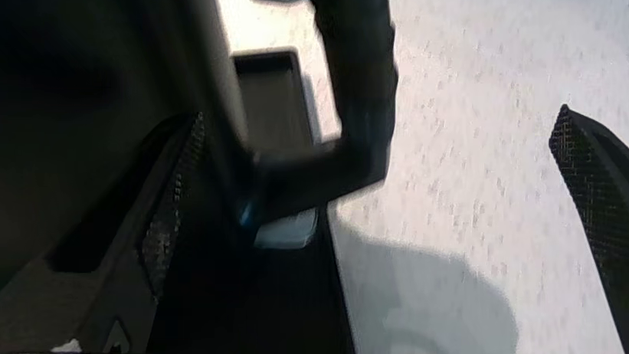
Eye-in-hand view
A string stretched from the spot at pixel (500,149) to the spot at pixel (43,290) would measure twenty-six centimetres.
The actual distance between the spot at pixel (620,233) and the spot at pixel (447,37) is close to twenty-eight centimetres.
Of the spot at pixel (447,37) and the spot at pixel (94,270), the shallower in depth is the spot at pixel (94,270).
